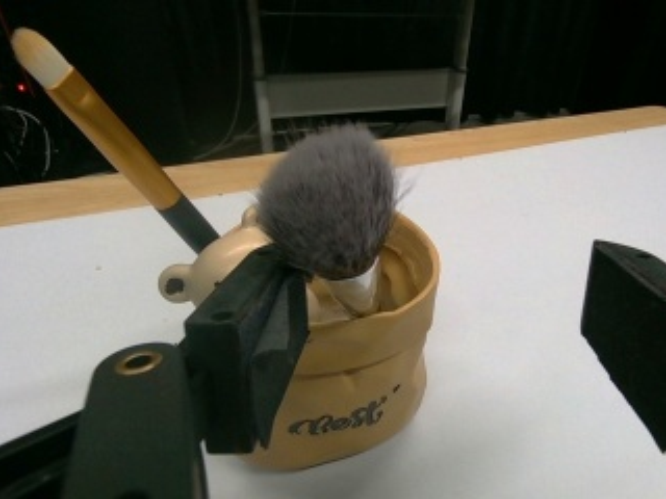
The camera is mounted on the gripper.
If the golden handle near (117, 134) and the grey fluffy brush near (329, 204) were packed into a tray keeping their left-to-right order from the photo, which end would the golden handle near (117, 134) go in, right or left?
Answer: Left.
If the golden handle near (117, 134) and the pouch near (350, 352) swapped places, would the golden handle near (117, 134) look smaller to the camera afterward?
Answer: Yes.
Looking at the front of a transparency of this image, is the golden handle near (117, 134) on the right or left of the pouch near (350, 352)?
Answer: Left.
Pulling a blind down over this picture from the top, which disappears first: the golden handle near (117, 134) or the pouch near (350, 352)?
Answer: The golden handle.
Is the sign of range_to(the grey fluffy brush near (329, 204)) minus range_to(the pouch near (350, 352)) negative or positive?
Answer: Negative.
